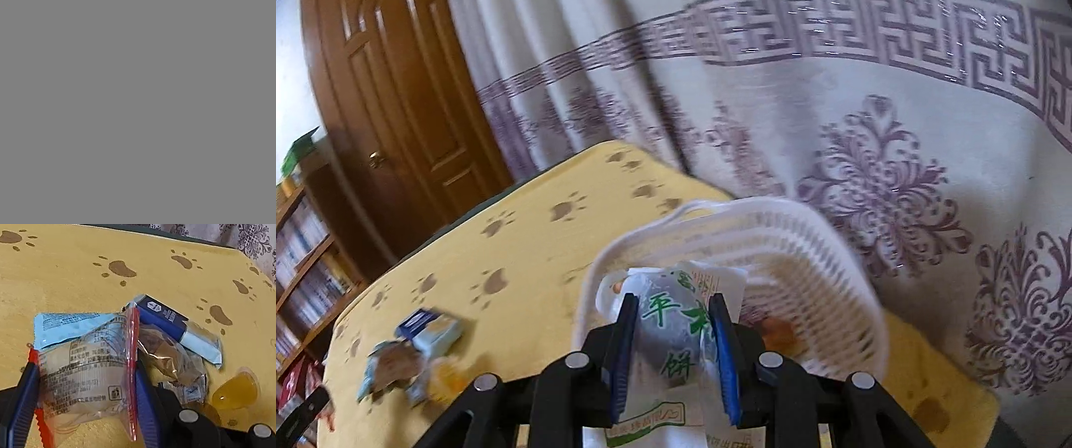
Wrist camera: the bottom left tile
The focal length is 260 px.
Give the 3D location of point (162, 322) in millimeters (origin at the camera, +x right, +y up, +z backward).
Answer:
(26, 14, -273)

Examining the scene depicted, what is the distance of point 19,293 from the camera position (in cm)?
26.1

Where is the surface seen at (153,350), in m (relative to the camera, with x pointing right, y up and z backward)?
(0.013, -0.012, -0.211)

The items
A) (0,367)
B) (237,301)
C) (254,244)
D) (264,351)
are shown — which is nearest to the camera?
(0,367)

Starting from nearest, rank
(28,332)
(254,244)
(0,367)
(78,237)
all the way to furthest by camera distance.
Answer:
(0,367)
(28,332)
(78,237)
(254,244)

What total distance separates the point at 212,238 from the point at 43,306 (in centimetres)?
56.5

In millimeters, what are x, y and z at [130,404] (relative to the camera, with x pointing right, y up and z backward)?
(-2, -29, -106)

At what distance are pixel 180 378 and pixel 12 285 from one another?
209mm

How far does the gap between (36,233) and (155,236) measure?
250 millimetres

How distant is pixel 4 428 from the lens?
0.222 ft

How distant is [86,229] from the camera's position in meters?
0.423

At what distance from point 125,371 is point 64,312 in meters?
0.182

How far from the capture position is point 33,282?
28.1 centimetres

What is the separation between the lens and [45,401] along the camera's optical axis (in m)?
0.106

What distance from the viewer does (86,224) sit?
440 millimetres

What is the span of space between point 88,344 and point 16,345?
139mm

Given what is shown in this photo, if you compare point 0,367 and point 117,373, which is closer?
point 117,373

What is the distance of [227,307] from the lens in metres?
0.399

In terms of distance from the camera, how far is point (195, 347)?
0.885 feet

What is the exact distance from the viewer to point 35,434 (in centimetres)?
17.2

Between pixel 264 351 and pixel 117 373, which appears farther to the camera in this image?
pixel 264 351

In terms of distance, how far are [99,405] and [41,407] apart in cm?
2.8
